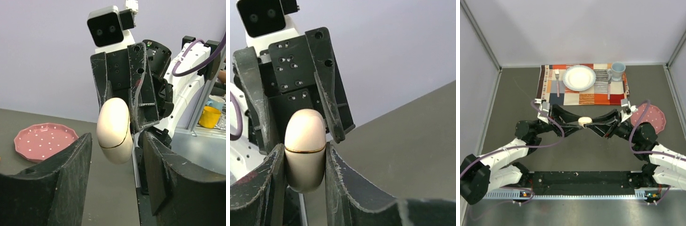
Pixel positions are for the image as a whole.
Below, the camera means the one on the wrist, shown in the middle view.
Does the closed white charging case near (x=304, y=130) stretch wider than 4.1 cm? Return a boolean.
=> false
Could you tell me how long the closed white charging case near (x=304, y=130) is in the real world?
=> 4.7 cm
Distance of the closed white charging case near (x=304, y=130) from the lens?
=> 12.5 cm
